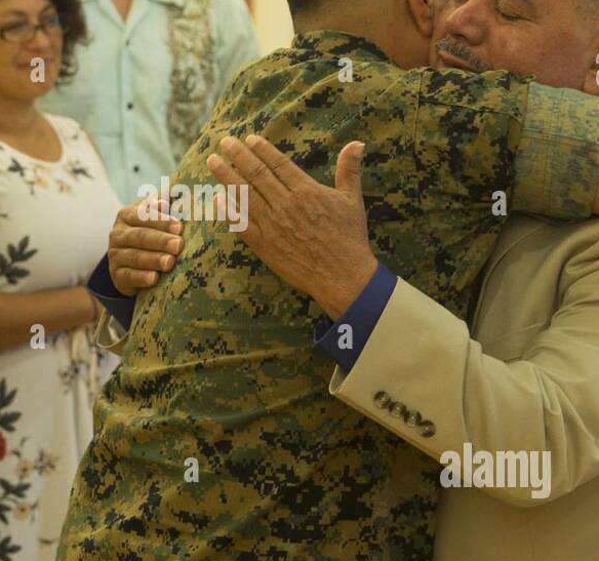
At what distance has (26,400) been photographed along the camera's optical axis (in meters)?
2.73

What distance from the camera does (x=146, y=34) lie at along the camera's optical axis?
3.52 m

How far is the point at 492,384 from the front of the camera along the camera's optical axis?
1375 mm

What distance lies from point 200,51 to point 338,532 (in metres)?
2.23

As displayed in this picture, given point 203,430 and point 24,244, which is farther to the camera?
point 24,244

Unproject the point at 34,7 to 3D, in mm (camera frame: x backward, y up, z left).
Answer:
(-2779, 440, 427)

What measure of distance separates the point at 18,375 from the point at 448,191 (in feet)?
4.70

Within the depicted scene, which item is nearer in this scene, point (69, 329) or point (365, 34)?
point (365, 34)

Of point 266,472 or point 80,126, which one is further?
point 80,126

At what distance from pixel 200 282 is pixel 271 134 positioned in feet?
0.47

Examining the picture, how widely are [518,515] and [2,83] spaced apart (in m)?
1.52

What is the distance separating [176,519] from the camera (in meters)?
1.47

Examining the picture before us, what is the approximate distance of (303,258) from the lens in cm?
139

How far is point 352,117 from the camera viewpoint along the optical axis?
1454 millimetres

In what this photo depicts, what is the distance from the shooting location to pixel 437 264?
147 cm

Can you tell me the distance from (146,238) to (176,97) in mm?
1961

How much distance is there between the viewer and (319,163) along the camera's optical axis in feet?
4.80

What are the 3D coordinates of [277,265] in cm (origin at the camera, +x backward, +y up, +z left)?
(-141, 1, 2)

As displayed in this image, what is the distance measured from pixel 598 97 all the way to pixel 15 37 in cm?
148

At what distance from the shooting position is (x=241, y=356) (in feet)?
4.81

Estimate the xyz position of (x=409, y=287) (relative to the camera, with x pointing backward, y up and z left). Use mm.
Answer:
(-1387, -6, -87)
